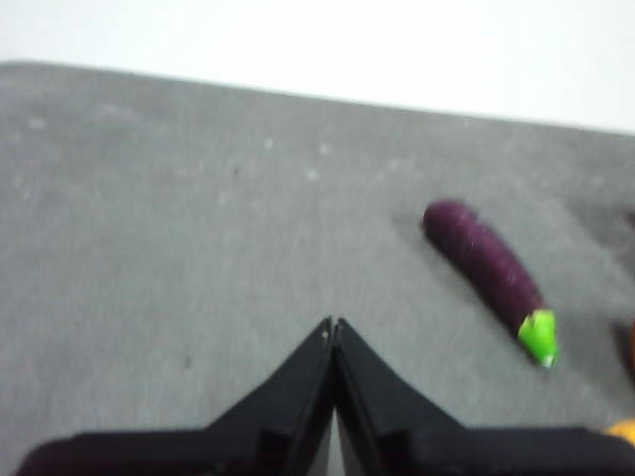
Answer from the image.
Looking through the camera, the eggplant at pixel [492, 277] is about 353 millimetres away.
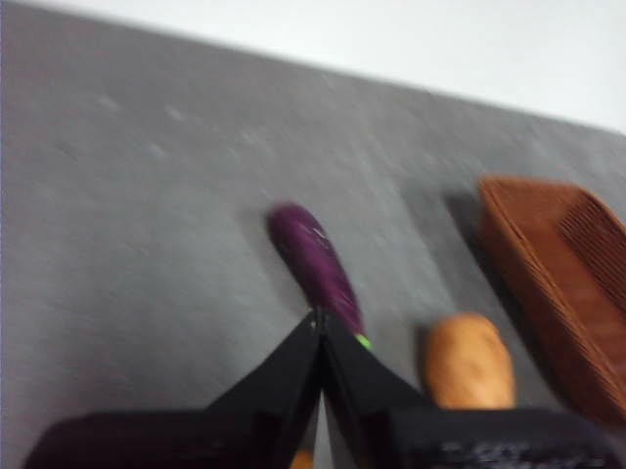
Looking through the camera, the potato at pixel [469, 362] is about 324 millimetres away.
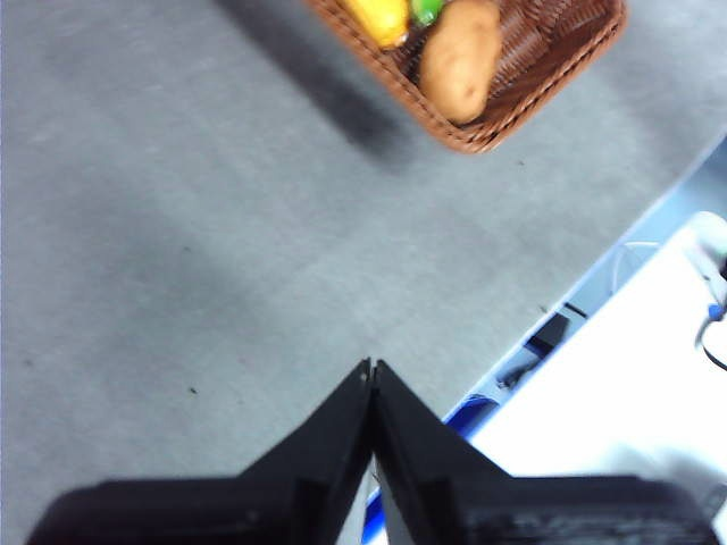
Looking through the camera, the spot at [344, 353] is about 441 millimetres away.
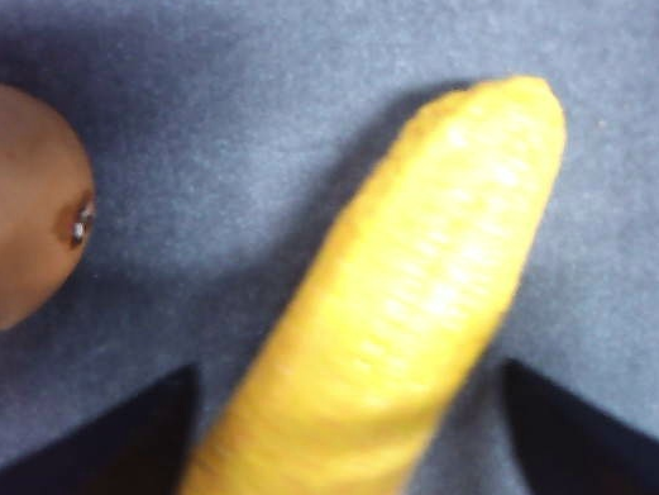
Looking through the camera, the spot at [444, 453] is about 144 millimetres away.
